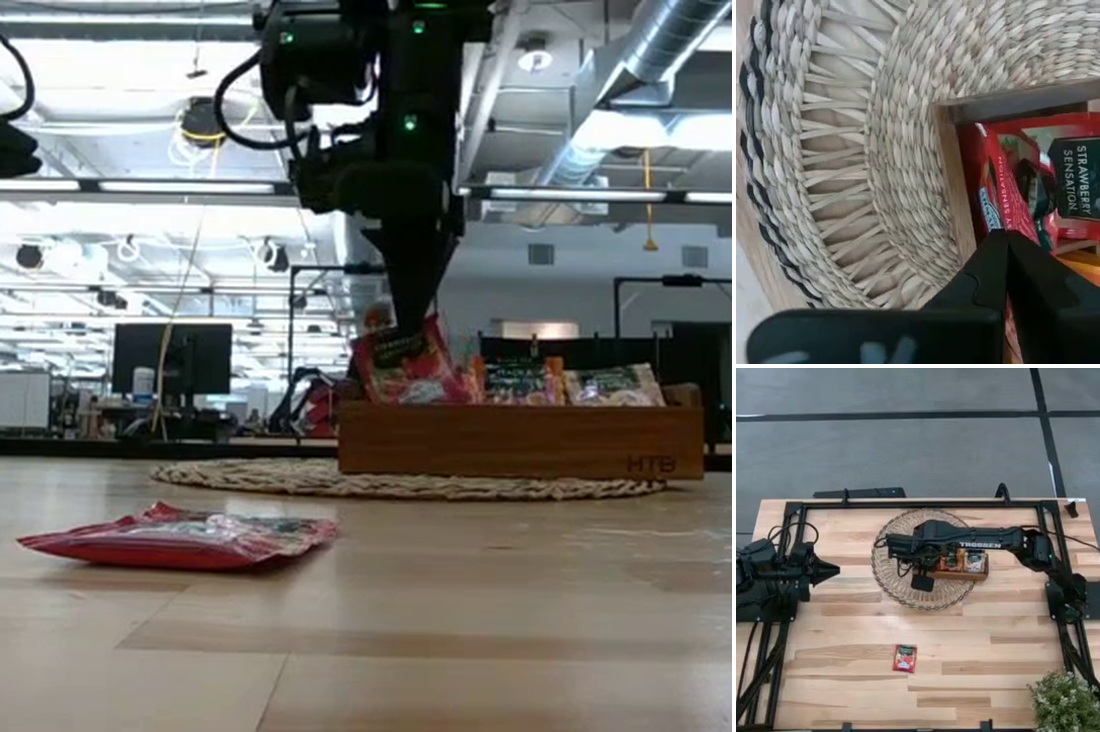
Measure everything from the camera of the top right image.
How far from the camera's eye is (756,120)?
0.623 feet

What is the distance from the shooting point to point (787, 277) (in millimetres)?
214

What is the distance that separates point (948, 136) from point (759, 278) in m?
0.15

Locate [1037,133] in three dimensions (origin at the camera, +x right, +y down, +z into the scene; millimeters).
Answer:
(51, -21, 134)

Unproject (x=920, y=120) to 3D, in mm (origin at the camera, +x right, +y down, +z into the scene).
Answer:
(2, -35, 192)

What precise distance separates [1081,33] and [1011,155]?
105mm

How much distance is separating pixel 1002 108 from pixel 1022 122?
0.01 m

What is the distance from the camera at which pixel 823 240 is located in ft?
0.68

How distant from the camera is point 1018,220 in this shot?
0.414ft

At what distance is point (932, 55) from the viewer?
0.18 meters

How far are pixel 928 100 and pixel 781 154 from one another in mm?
86

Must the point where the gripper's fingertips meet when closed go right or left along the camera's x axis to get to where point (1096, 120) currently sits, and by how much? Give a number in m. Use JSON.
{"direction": "right", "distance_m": 0.048}

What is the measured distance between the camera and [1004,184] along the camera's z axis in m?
0.13

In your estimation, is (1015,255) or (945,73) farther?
(945,73)

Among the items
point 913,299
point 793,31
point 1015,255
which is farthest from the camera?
point 913,299

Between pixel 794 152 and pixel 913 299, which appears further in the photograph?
pixel 913 299

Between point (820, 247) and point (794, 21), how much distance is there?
12.4cm

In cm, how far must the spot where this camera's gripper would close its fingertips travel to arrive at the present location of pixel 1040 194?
4.5

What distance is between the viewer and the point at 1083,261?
14.8 cm

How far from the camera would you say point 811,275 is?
213mm

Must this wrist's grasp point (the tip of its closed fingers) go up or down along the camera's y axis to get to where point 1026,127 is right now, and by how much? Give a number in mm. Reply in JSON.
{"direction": "up", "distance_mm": 42}

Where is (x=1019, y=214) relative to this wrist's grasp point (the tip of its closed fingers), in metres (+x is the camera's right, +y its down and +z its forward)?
(0.012, -0.006, 0.021)

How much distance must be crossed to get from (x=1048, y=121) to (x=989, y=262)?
81mm

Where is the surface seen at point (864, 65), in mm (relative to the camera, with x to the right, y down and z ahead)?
(-28, -63, 185)

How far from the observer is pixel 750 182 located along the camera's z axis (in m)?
0.20

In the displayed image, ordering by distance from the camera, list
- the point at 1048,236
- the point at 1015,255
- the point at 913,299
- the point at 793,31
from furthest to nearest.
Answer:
the point at 913,299
the point at 793,31
the point at 1048,236
the point at 1015,255
